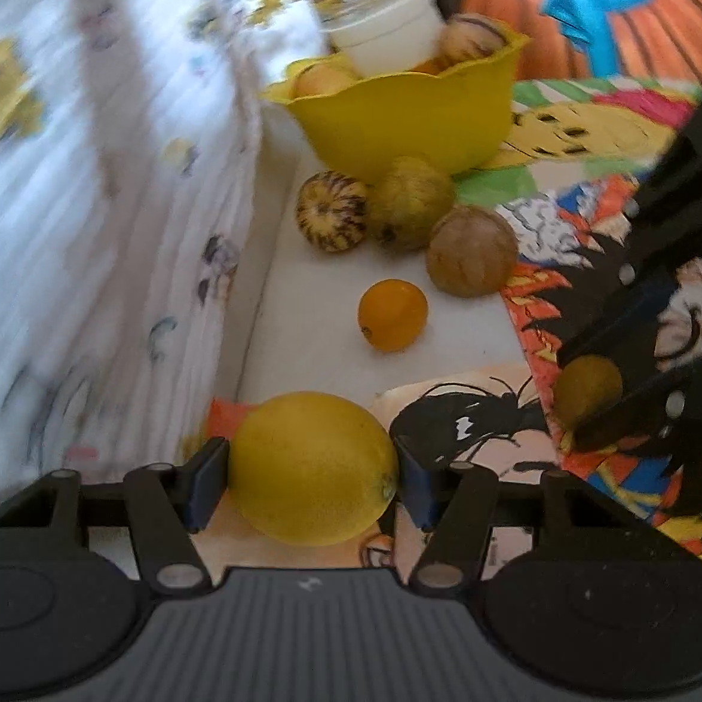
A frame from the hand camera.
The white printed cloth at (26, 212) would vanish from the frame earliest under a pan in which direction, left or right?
right
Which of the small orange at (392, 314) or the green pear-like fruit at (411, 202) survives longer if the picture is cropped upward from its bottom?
the green pear-like fruit
